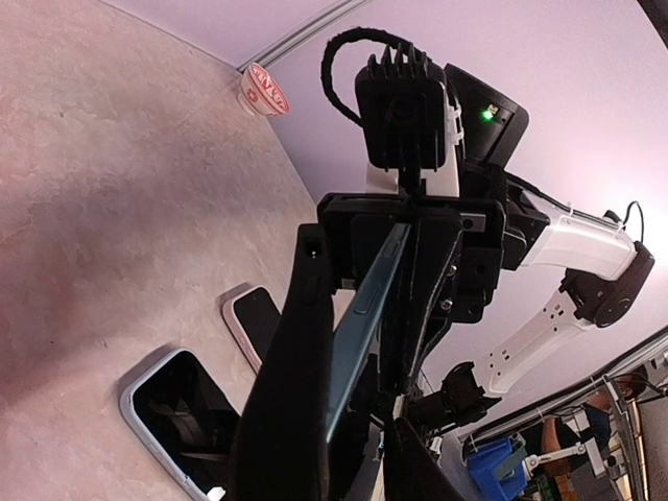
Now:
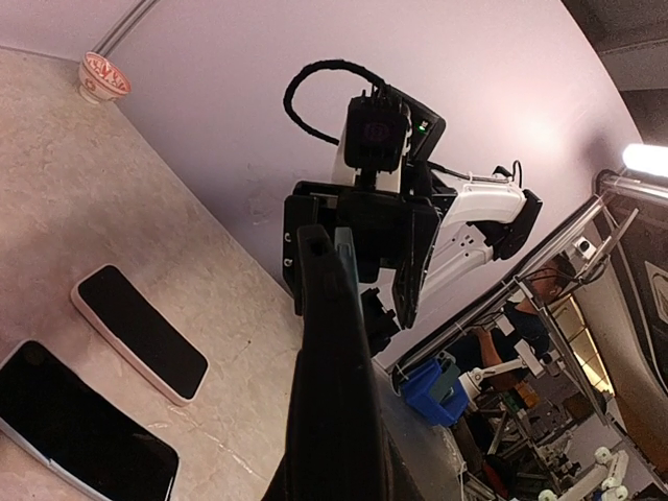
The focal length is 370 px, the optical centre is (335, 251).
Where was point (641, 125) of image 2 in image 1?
out of view
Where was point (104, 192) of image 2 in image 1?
[257, 208]
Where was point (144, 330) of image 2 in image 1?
hidden
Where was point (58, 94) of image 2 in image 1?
[220, 96]
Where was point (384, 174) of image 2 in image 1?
moved
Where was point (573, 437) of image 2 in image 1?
out of view
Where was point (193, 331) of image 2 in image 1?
hidden
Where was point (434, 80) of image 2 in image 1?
[575, 169]
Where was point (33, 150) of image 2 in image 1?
[197, 148]
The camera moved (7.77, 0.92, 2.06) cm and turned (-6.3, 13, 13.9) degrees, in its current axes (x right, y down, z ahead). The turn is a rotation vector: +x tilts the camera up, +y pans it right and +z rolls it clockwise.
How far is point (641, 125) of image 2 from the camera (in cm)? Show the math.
Same point in image 1: out of view, so can't triangulate
Depth ≈ 223.0 cm
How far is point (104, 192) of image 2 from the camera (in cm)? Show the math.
Same point in image 1: (257, 208)
Lens distortion: too large to triangulate
Depth ≈ 41.3 cm
